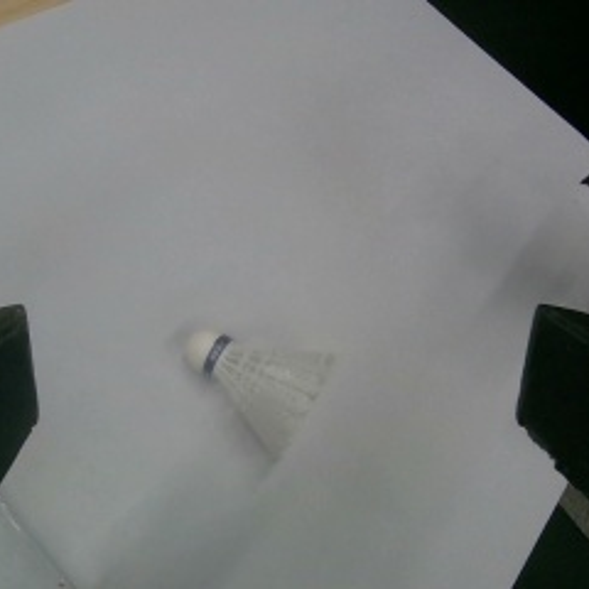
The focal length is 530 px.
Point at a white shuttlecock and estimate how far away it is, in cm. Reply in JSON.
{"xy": [276, 401], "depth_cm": 31.3}
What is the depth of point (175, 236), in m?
0.350
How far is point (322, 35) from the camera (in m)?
0.469
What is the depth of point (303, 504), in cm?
30.4
